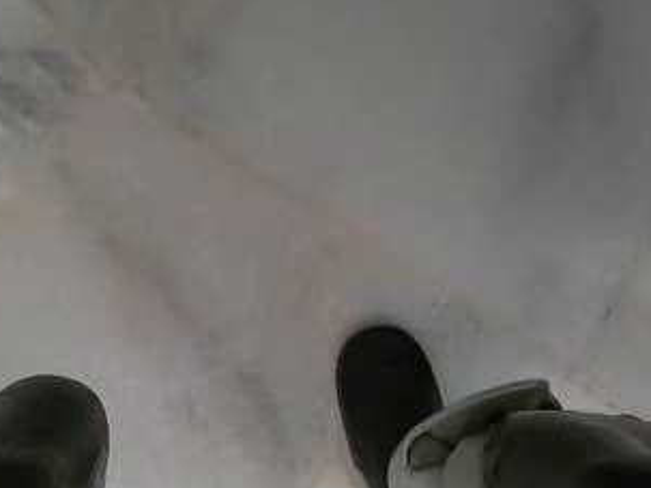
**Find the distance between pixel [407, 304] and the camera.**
62.7 cm

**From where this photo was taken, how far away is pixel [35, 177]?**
61.4 cm

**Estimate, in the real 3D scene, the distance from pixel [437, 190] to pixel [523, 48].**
11.3 cm

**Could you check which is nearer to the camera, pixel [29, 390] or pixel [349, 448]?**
pixel [29, 390]

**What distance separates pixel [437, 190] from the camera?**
63.2 cm

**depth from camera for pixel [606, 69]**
64.6 cm

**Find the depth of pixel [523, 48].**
64.1 cm

